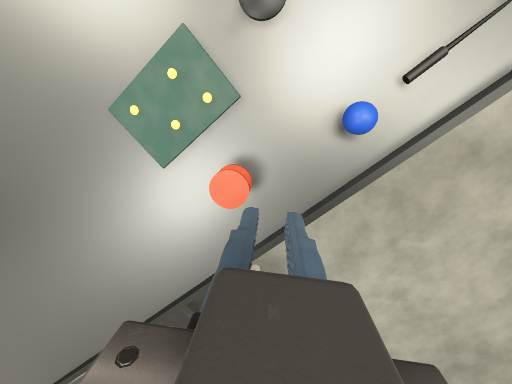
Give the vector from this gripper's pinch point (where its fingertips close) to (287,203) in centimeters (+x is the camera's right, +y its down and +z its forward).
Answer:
(5.0, 0.1, 26.3)

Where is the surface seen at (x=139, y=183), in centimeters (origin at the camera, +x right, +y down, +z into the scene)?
(-23.6, -1.7, 44.1)

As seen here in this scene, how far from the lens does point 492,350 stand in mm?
1589

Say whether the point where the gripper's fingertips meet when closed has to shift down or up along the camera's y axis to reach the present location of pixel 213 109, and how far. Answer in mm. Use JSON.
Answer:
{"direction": "up", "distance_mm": 164}

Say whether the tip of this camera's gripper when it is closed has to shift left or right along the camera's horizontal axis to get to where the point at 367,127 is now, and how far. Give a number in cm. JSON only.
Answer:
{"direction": "right", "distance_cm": 15.7}

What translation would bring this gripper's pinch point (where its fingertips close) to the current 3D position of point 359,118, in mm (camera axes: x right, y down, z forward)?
(143, -131, 159)

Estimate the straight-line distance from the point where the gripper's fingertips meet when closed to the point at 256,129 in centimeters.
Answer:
26.0

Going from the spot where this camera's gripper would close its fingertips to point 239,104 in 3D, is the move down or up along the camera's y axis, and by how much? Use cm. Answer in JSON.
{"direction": "up", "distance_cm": 17.3}

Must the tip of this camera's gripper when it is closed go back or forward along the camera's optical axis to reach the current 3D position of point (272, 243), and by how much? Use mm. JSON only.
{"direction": "forward", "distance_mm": 266}

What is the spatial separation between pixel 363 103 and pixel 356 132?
43 mm

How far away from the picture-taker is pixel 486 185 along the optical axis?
48.34 inches

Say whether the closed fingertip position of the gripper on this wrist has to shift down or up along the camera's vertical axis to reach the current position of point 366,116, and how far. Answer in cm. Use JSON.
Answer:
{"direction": "up", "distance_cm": 13.3}

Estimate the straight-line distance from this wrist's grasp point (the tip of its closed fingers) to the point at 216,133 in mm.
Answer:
277

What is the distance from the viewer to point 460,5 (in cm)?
31.4

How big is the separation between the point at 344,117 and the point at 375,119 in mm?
44

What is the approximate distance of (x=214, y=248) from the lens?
47.6 centimetres

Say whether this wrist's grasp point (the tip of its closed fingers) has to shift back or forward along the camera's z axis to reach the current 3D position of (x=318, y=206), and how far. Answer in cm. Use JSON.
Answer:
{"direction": "forward", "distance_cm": 24.3}

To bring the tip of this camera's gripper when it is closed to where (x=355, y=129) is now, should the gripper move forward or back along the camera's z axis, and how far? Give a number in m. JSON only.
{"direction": "forward", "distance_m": 0.171}

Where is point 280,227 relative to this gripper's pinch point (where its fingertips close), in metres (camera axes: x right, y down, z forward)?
(0.038, 0.052, 0.281)

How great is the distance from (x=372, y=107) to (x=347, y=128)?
0.143 ft
